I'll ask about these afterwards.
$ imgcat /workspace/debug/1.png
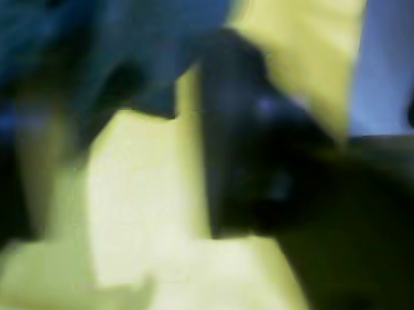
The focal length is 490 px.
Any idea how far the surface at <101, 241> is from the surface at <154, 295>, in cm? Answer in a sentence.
The distance separating the surface at <101, 241> and the surface at <154, 295> is roughly 3.7 centimetres.
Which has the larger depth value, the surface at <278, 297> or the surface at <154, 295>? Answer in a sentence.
For the surface at <278, 297> versus the surface at <154, 295>, the deeper object is the surface at <278, 297>.
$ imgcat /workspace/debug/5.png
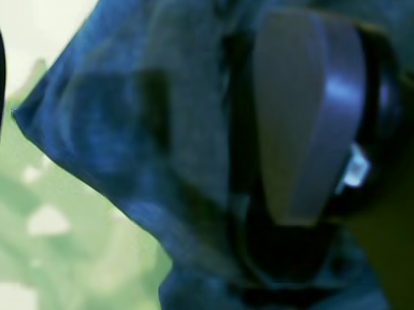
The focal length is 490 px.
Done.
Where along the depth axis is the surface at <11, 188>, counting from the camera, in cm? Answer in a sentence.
The surface at <11, 188> appears at a camera distance of 20.8 centimetres.
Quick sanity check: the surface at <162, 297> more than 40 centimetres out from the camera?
No
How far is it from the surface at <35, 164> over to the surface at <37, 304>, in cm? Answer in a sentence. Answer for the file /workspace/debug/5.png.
The surface at <35, 164> and the surface at <37, 304> sit about 5.9 centimetres from each other.
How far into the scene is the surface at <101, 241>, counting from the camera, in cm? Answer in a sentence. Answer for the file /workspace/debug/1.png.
In camera coordinates, the surface at <101, 241> has a depth of 22.1 centimetres.
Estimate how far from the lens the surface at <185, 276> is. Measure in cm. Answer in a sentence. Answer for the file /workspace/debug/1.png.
The depth of the surface at <185, 276> is 24.4 centimetres.
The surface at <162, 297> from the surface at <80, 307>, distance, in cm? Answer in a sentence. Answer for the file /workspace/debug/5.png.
The surface at <162, 297> and the surface at <80, 307> are 3.6 centimetres apart.
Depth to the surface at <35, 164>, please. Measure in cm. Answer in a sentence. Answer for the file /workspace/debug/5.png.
The depth at the surface at <35, 164> is 21.1 centimetres.
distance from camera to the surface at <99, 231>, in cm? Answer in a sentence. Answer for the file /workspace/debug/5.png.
The photo places the surface at <99, 231> at a depth of 21.7 centimetres.
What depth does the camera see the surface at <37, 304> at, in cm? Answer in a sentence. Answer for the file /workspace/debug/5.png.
The z-distance from the camera to the surface at <37, 304> is 21.2 centimetres.
